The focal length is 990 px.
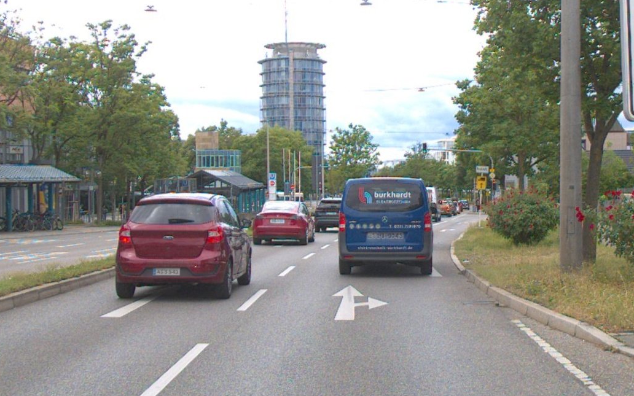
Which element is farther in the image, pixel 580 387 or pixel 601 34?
pixel 601 34

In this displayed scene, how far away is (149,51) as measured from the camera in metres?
71.9

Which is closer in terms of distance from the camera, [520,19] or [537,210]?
[520,19]

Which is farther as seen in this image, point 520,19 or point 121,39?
point 121,39

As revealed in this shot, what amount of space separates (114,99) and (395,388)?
66.5m

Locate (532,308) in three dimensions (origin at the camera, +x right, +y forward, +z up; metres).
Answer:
(2.75, 12.50, -1.34)

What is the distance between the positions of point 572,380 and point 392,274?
38.2ft

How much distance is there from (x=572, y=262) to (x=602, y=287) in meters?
1.86

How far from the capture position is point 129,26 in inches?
2833

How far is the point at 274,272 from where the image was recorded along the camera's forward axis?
20.0m

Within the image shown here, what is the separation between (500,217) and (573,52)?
12.1 m

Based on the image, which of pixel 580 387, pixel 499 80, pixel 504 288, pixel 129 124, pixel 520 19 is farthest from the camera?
pixel 129 124

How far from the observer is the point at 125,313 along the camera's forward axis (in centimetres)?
1291

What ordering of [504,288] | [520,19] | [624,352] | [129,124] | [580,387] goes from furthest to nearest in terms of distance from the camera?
[129,124], [520,19], [504,288], [624,352], [580,387]

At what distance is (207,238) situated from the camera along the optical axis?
45.4ft

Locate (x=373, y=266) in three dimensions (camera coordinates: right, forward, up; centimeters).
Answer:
(108, 1902, -126)

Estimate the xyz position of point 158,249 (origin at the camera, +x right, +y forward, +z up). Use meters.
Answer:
(-2.22, 14.12, -0.69)

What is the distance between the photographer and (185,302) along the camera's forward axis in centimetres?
1426

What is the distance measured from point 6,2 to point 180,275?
172ft

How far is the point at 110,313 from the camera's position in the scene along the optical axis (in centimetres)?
1301

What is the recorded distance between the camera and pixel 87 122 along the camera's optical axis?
76563mm

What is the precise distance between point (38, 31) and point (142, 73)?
11802mm

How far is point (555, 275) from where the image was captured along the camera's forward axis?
15.6 m
